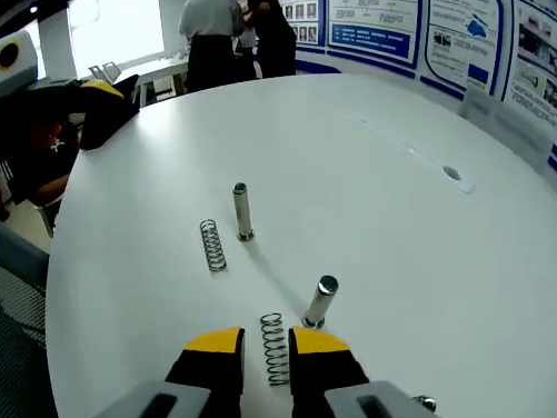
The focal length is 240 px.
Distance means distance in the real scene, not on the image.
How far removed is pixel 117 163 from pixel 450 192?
54.2cm

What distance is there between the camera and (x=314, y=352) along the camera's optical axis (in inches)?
3.06

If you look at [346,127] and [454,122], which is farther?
[454,122]

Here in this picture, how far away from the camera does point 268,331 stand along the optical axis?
15.0 centimetres

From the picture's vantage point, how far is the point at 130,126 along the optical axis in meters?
0.478

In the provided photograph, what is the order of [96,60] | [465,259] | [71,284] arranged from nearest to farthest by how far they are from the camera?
[71,284]
[465,259]
[96,60]

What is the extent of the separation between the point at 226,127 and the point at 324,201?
0.259 metres

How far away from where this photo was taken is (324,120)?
1.444 feet

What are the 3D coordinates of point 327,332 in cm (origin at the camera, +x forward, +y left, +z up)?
(15.1, -3.7, -9.0)

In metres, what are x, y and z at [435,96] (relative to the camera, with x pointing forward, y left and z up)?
(1.580, -1.416, 1.022)

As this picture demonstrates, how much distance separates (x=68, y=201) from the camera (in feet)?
0.856

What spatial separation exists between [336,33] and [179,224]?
2908 millimetres

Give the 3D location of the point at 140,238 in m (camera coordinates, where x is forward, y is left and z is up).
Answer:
(0.213, 0.143, -0.030)

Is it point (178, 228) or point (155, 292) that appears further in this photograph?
point (178, 228)

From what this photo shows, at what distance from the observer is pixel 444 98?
1.513 meters

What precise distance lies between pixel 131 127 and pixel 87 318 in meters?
0.484

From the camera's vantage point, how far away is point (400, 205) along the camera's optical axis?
10.08 inches

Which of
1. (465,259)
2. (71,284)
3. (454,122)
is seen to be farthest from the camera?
(454,122)

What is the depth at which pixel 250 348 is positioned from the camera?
142 mm

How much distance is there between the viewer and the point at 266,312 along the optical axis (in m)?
0.163

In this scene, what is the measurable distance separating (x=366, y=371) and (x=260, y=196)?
0.203m

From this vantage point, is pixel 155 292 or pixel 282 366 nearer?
pixel 282 366

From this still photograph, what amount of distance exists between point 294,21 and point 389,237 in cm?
353.3
